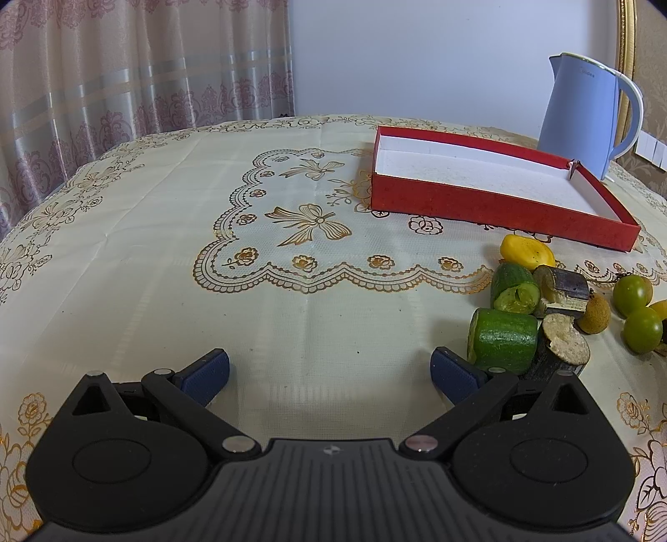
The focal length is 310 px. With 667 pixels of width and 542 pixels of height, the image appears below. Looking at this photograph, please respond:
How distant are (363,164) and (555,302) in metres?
0.27

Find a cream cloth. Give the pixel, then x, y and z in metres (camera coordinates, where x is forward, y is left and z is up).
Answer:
(292,234), at (0.244, 0.030, 0.034)

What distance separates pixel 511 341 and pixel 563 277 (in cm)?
7.4

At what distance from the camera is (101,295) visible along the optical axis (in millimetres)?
189

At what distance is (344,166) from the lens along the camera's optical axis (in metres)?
0.35

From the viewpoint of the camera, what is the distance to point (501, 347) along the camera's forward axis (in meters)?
0.13

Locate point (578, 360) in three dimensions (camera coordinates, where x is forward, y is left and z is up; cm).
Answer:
(11.5, -12.3, -4.1)

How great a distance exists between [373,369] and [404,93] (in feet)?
3.82

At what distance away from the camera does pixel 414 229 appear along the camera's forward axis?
0.829 ft

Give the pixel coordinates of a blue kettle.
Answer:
(584,117)

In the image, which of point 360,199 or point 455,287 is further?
point 360,199

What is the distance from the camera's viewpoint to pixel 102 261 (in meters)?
0.22

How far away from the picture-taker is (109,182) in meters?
0.36

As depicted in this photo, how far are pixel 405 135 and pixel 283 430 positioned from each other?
0.38 m

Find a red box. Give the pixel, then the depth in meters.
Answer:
(496, 204), 0.243 meters

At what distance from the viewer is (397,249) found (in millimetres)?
229

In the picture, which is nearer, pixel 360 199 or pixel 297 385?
pixel 297 385

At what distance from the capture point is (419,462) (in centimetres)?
5.4

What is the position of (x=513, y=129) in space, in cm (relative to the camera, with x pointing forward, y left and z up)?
(91.7, -67.6, 54.8)

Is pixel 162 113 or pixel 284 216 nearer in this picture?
pixel 284 216

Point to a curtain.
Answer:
(125, 71)
